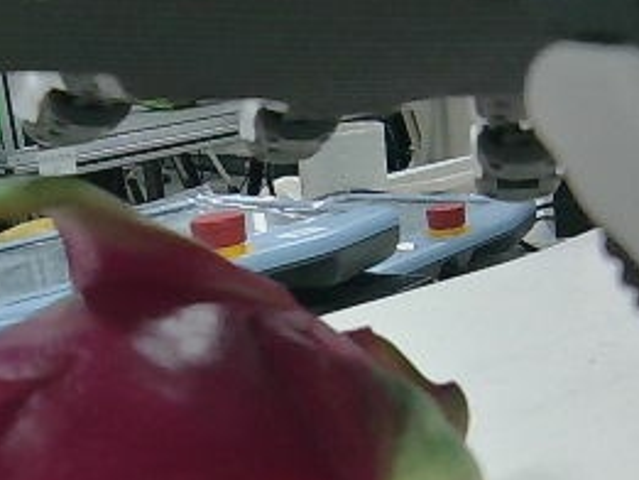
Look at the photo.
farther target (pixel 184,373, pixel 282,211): pixel 282,211
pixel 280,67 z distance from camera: 9.6 cm
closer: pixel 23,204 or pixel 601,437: pixel 23,204
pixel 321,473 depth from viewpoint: 14.4 cm
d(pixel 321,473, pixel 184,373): 2.3 cm
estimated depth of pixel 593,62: 8.1 cm
